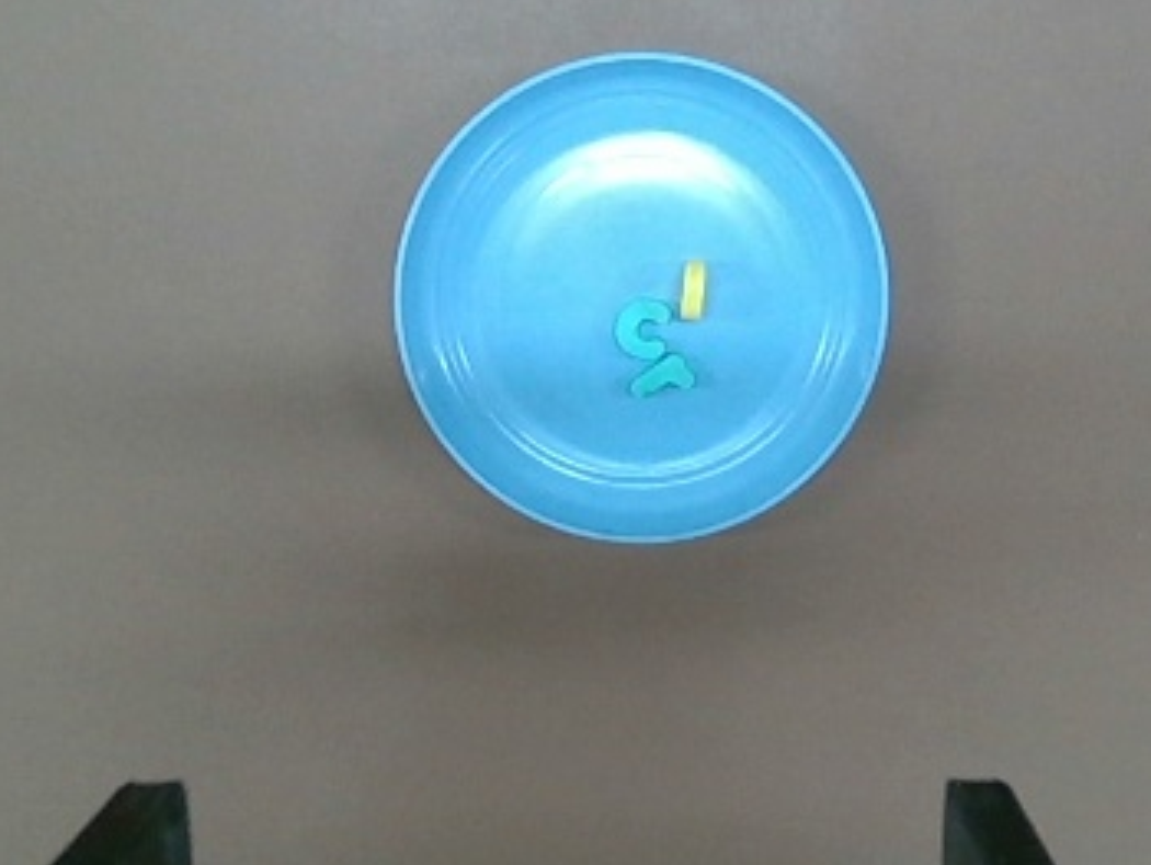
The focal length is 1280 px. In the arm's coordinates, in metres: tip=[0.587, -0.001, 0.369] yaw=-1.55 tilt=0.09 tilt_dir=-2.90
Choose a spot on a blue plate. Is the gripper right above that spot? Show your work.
Blue plate: pixel (646, 271)
Where the gripper would land: (609, 323)
Error right in the picture ~ 0.015 m
Error up in the picture ~ 0.022 m
Picture right, in the arm's axes = (cos(yaw), sin(yaw)) = (cos(-1.55), sin(-1.55)) = (0.021, -1.000)
Picture up, in the arm's axes = (-sin(yaw), cos(yaw)) = (1.000, 0.021)
Move = error right * picture right + error up * picture up = 0.015 * (0.021, -1.000) + 0.022 * (1.000, 0.021) = (0.022, -0.015) m
New position = tip + move = (0.587, -0.001) + (0.022, -0.015) = (0.609, -0.016) m
Length of the move = sqrt(0.022**2 + (-0.015)**2) = 0.027 m
Lined up (within 0.02 m)? 0.027 >= 0.02, so no
